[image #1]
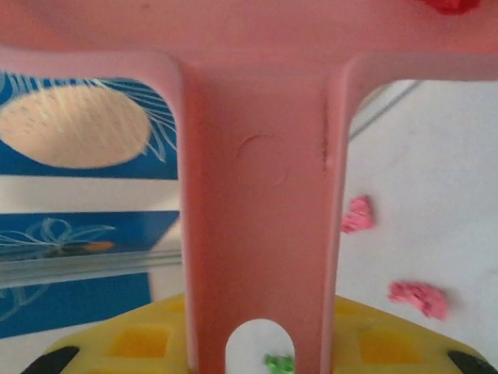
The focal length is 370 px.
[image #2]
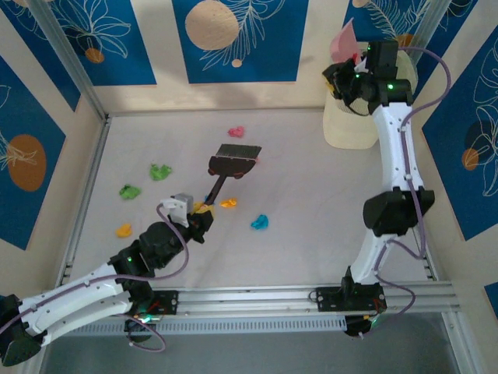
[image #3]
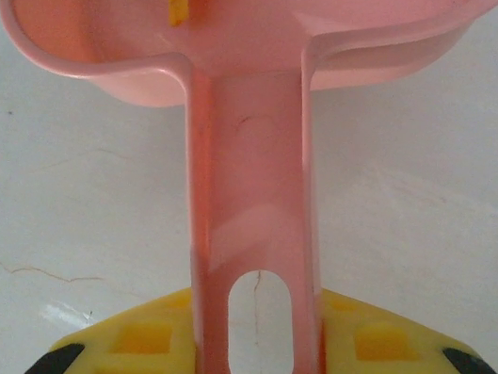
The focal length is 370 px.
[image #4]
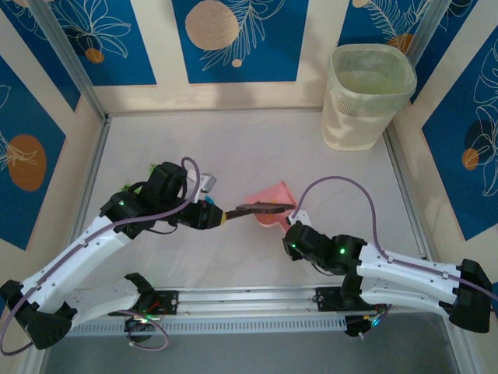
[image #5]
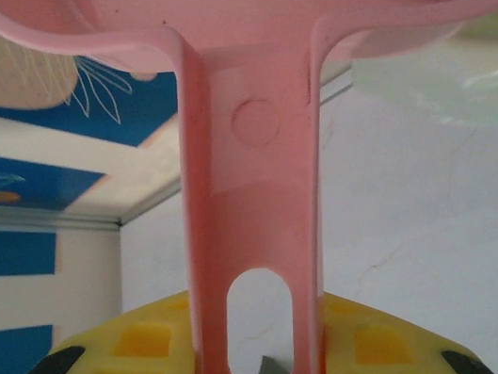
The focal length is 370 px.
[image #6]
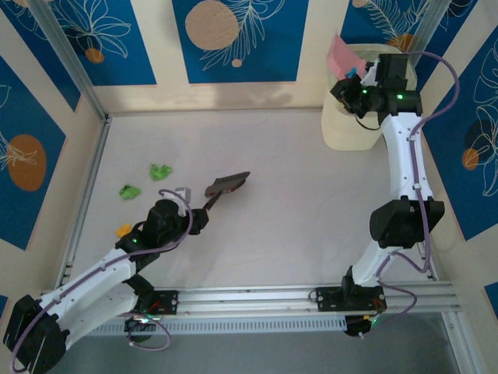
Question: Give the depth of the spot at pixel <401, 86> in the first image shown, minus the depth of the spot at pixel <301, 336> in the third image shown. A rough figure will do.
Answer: 40 centimetres.

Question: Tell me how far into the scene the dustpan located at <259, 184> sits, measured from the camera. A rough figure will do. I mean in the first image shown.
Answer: 6 centimetres.

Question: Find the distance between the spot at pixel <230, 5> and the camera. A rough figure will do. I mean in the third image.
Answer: 12 centimetres.

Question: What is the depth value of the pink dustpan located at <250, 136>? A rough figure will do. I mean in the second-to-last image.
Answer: 7 centimetres.

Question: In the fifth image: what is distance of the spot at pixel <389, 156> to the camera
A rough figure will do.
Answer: 43 centimetres.

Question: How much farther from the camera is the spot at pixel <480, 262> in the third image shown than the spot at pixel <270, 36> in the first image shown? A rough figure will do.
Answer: 7 centimetres.

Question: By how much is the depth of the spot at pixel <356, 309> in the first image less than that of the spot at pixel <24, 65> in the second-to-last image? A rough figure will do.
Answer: 34 centimetres.

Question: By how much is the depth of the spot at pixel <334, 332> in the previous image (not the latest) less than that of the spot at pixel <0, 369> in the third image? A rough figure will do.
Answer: 11 centimetres.

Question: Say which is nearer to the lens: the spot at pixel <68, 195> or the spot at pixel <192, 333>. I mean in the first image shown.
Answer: The spot at pixel <192, 333>.

